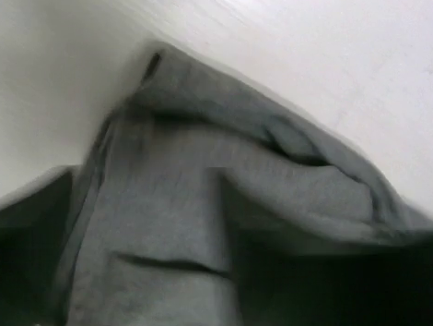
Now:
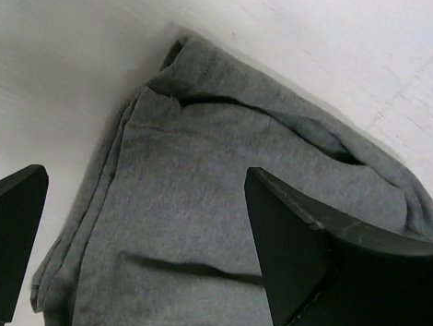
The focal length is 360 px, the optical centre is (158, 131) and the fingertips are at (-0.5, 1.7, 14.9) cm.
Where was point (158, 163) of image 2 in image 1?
[143, 166]
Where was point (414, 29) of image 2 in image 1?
[365, 35]
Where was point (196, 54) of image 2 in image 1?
[174, 66]
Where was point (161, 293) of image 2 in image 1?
[152, 288]
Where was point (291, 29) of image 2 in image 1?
[257, 38]
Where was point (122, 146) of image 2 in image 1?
[110, 152]
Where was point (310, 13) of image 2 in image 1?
[273, 24]
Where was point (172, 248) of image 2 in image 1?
[161, 246]
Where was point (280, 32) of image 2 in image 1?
[248, 42]
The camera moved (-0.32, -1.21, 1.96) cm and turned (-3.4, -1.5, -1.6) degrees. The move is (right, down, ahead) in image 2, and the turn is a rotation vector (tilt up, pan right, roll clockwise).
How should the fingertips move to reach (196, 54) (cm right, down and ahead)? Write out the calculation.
Match in image 1: (174, 66)
Lens distortion: small
With the camera's turn undone = (174, 66) rotated by (3.4, 1.5, 1.6) degrees = (186, 44)
Parallax in x = 186 − 196 = -10 px
Pixels from centre = 186 − 158 = 28 px
Depth = (focal length × move right − pixels from centre × move ahead) / parallax = (360 × (-0.32) − 28 × 1.96) / (-10) = (-115.2 − 54.88) / (-10) = -170.08 / (-10) = 17.0 cm
Right of the camera = (x − centre x) × depth / focal length = (196 − 158) × 17.0 / 360 = 1.8 cm
Down from the camera = (y − centre y) × depth / focal length = (54 − 131) × 17.0 / 360 = -3.6 cm
Offset = (right, down, depth) − fingertips = (1.8, -3.6, 17.0) − (-0.5, 1.7, 14.9) = (2.3, -5.3, 2.1) cm
Between the fingers? no
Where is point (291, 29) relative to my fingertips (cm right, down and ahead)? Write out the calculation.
Match in image 1: (257, 38)
Lens distortion: small
With the camera's turn undone = (257, 38) rotated by (3.4, 1.5, 1.6) degrees = (272, 17)
Parallax in x = 272 − 291 = -19 px
Pixels from centre = 272 − 158 = 114 px
Depth = (focal length × move right − pixels from centre × move ahead) / parallax = (360 × (-0.32) − 114 × 1.96) / (-19) = (-115.2 − 223.44) / (-19) = -338.64 / (-19) = 17.8 cm
Right of the camera = (x − centre x) × depth / focal length = (291 − 158) × 17.8 / 360 = 6.6 cm
Down from the camera = (y − centre y) × depth / focal length = (29 − 131) × 17.8 / 360 = -5.0 cm
Offset = (right, down, depth) − fingertips = (6.6, -5.0, 17.8) − (-0.5, 1.7, 14.9) = (7.1, -6.7, 2.9) cm
Between the fingers? no
